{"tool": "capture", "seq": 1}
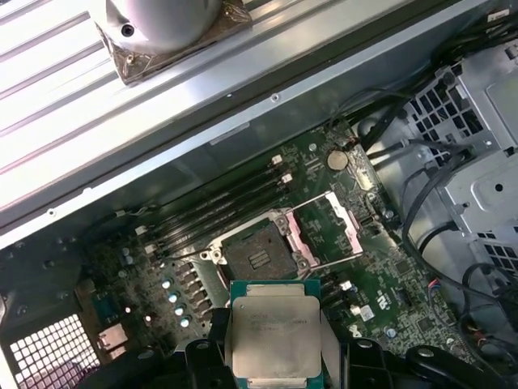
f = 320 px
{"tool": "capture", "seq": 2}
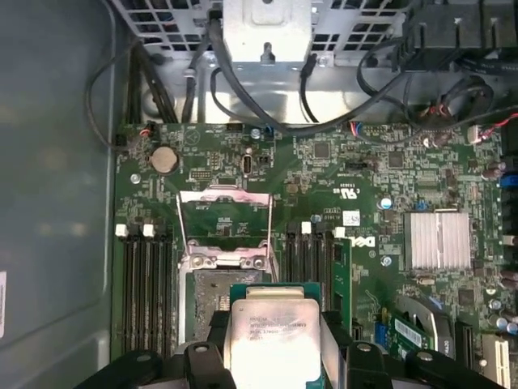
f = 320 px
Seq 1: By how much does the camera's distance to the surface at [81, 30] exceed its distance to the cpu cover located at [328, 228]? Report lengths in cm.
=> by 5.6cm
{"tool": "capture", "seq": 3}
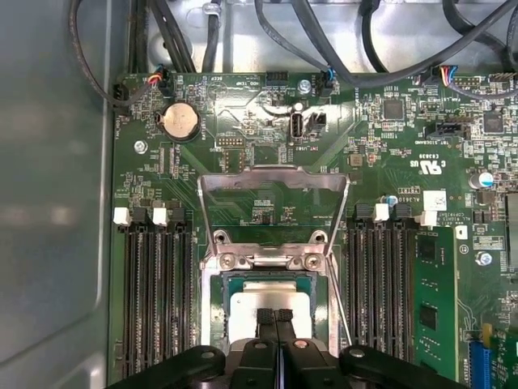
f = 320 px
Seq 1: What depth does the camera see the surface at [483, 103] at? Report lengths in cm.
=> 24.4cm or so.
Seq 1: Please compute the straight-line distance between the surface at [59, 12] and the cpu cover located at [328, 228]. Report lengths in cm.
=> I get 39.9cm.
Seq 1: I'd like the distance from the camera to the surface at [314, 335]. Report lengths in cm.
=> The surface at [314, 335] sits about 15.4cm away.
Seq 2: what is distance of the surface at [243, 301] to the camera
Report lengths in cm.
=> The camera is 15.8cm from the surface at [243, 301].
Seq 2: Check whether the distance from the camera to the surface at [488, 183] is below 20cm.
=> no
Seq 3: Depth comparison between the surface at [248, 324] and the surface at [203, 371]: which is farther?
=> The more distant is the surface at [248, 324].
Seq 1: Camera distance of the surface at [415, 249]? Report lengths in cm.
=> Close to 30.8cm.
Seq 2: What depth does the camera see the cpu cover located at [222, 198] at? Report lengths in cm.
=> Roughly 25.1cm.
